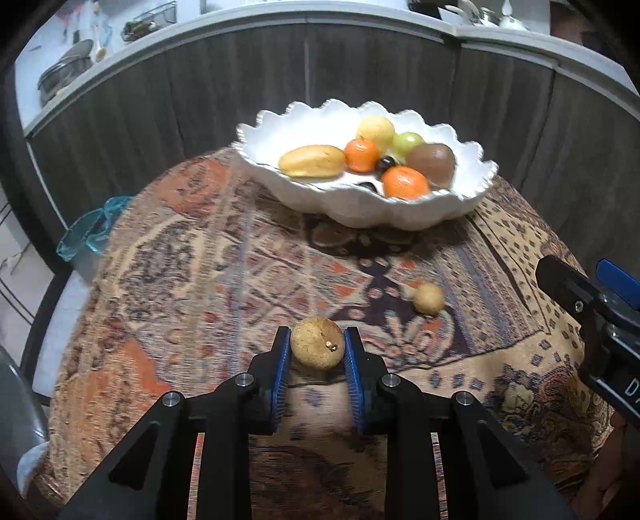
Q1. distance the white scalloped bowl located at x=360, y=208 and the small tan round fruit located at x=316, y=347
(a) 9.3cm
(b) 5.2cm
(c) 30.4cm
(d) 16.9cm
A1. (a)

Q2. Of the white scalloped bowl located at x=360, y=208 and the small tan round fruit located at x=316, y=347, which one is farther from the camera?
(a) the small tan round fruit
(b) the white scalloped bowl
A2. (b)

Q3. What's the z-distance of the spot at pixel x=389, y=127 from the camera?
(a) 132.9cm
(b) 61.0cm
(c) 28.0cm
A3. (c)

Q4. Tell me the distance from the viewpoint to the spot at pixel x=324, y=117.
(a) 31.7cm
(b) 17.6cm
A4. (a)

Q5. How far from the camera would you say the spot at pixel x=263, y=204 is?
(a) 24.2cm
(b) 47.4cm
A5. (a)

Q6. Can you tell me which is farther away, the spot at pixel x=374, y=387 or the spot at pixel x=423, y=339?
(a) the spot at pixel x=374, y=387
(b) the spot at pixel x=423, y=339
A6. (b)

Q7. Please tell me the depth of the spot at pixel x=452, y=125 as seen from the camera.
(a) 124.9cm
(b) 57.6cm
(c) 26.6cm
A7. (b)

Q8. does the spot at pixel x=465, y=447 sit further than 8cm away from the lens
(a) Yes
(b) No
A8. (b)

